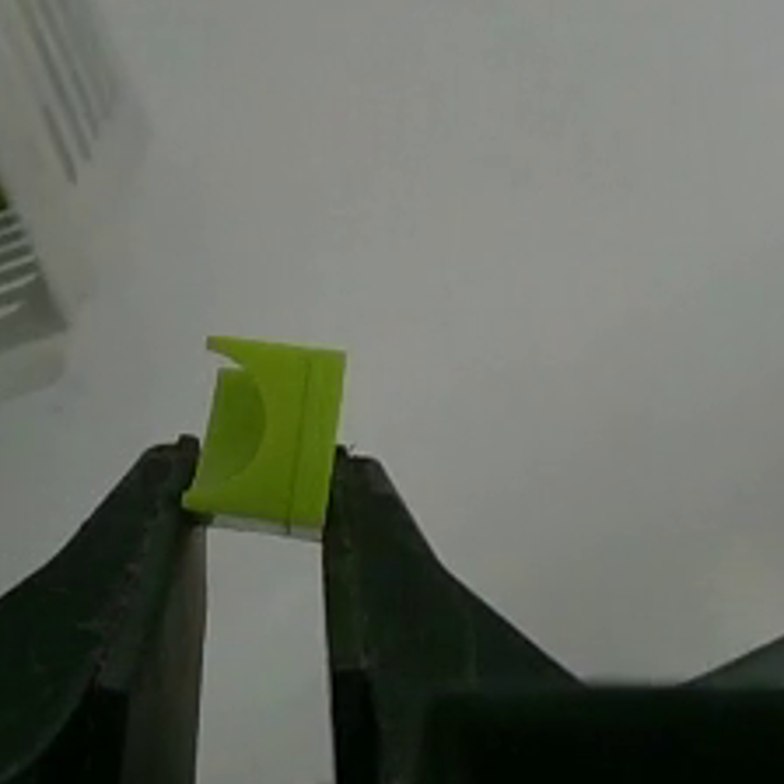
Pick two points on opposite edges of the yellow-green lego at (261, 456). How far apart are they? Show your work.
Real size ~ 1.7 cm
Edge pixels: (252, 526), (278, 343)
Apparent size = sqrt((278 - 252)**2 + (526 - 343)**2) = 185 px
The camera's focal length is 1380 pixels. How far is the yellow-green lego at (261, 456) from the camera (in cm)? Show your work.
Distance from the camera = focal length * real size / apparent size = 1380 * 1.7 / 185 = 12.7 cm
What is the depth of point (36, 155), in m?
0.18
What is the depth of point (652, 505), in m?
0.32
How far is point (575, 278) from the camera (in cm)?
29.6
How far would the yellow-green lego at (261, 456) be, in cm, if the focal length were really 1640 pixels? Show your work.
Distance from the camera = focal length * real size / apparent size = 1640 * 1.7 / 185 = 15.1 cm
